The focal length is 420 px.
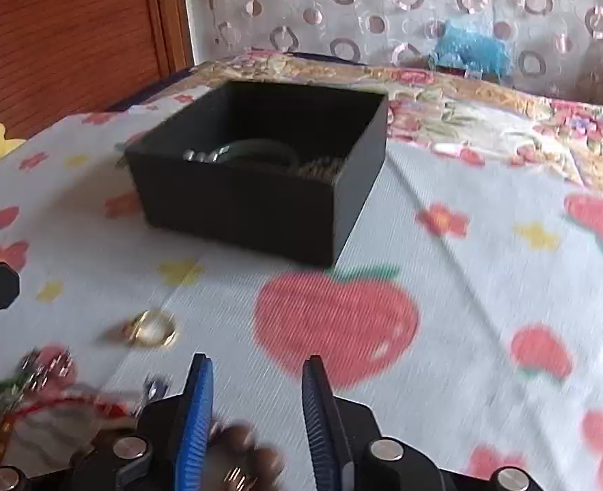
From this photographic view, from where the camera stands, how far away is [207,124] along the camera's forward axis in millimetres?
294

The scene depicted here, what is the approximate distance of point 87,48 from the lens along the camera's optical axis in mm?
965

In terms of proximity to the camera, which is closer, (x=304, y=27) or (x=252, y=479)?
(x=252, y=479)

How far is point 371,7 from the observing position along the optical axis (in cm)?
179.3

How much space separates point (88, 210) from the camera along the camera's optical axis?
28.1 cm

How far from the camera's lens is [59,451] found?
0.460ft

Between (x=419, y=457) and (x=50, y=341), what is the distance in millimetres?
190

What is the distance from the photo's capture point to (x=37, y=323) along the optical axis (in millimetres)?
197

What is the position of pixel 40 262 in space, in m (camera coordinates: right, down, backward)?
(-0.169, 0.009, -0.237)

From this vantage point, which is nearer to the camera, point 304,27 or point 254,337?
point 254,337

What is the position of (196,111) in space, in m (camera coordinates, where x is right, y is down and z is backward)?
(-0.072, -0.095, -0.280)

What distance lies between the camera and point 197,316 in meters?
0.202

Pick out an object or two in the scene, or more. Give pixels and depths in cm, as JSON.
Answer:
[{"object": "black box", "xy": [260, 208], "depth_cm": 21.3}]

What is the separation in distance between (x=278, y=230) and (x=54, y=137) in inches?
13.50

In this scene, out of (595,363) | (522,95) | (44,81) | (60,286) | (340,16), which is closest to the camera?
(595,363)

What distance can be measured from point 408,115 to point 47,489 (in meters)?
1.145

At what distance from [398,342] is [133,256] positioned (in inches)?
6.27

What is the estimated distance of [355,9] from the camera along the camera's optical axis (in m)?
1.822
